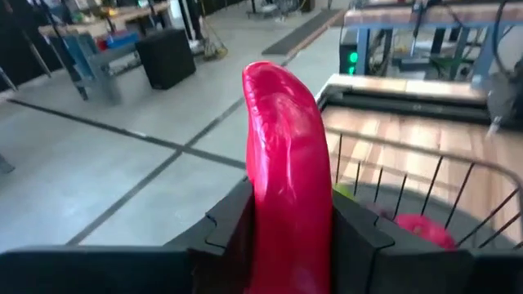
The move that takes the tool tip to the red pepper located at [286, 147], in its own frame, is 3 millimetres left, 27 millimetres up and 16 millimetres back.
